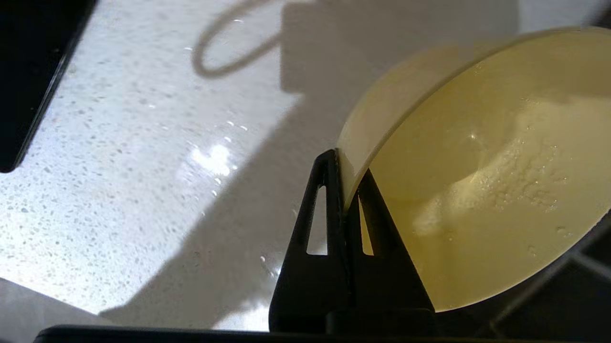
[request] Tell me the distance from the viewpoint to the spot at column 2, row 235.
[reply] 25.3 centimetres
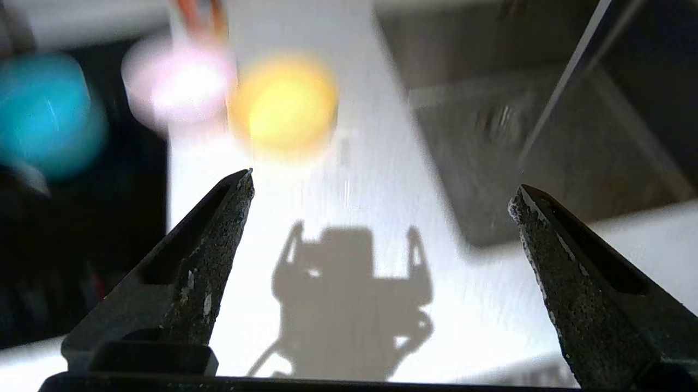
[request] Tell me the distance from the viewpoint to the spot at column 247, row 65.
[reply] 48.2 centimetres
